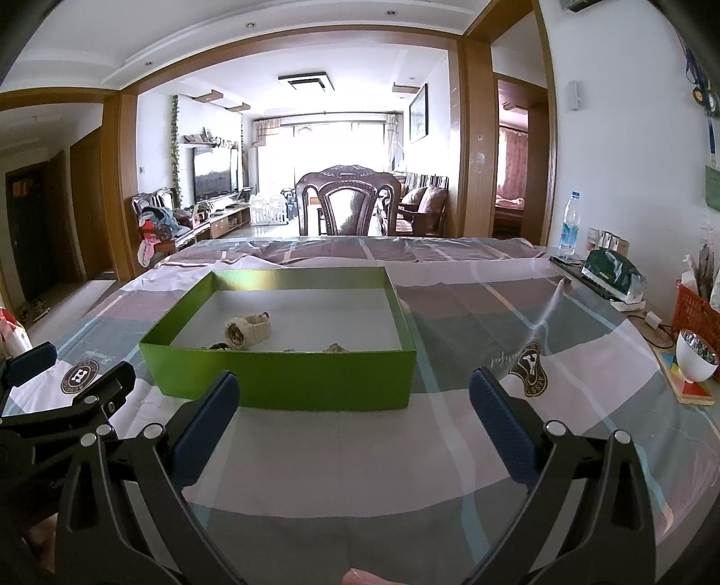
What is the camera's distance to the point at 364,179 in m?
1.103

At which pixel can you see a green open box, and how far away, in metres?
(287, 373), 0.224 metres

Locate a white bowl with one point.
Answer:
[695,360]

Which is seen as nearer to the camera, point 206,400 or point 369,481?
point 206,400

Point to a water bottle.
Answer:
(569, 224)

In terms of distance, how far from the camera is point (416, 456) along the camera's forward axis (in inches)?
7.96

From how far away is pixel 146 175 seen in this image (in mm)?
2541

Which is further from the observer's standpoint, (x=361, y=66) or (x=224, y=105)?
(x=224, y=105)

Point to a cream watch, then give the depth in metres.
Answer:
(247, 332), 0.319 metres

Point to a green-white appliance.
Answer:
(614, 274)

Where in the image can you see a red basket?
(695, 313)

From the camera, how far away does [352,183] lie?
110.9 cm

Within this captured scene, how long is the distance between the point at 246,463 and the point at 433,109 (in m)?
3.828

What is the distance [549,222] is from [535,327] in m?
0.974

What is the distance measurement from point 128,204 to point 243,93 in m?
2.717

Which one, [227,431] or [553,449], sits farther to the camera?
[227,431]

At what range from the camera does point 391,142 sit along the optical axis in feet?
16.591

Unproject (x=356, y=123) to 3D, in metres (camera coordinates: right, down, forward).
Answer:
(0.004, -3.507, 4.974)

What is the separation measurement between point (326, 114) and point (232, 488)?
6128 millimetres

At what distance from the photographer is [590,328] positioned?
1.186ft

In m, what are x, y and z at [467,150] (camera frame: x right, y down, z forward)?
(0.928, -1.181, 1.954)

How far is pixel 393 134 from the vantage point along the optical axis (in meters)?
4.996

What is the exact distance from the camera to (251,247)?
29.50 inches
